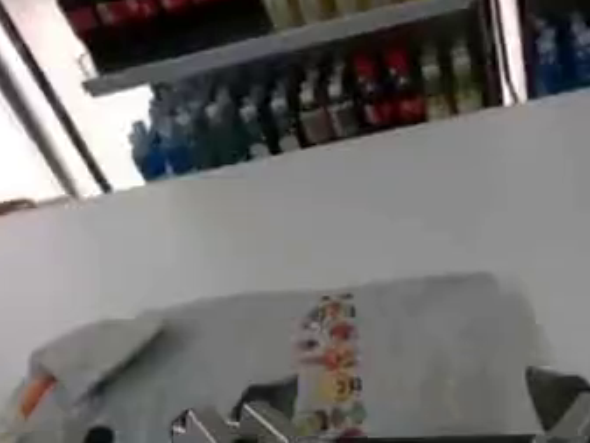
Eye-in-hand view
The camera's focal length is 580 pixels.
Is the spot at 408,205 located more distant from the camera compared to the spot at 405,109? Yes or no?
no
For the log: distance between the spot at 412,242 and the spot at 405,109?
The actual distance between the spot at 412,242 and the spot at 405,109 is close to 0.965 m.
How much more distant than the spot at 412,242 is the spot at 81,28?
Along the optical axis, the spot at 81,28 lies beyond the spot at 412,242 by 0.996 m.
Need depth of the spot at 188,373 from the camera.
The camera is separated from the spot at 188,373 by 0.371 m.
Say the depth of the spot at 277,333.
Looking through the camera, the spot at 277,333 is about 0.374 m away.
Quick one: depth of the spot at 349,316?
Measured from the camera, the spot at 349,316 is 0.362 m away.
